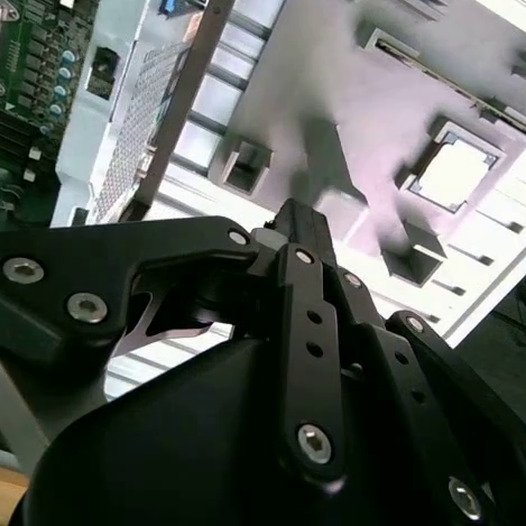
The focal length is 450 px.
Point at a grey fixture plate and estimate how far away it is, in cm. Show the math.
Pixel: (315, 72)
Edge pixels: (263, 52), (508, 167)
Apparent size = sqrt((508 - 263)^2 + (167 - 52)^2) = 271 px
Actual size ≈ 21.6 cm
Depth = focal length * actual size / apparent size = 450 * 21.6 / 271 = 35.9 cm
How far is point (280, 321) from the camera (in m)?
0.091
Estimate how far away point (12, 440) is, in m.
0.071
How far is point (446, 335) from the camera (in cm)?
46.1
